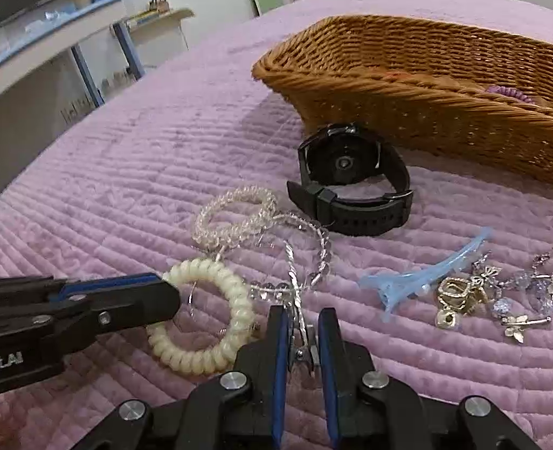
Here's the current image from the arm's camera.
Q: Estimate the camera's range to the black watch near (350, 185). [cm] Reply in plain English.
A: Maybe 20.5 cm.
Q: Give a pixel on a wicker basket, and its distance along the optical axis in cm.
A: (464, 115), 16.0 cm
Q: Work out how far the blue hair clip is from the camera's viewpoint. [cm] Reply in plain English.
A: The camera is 13.4 cm from the blue hair clip.
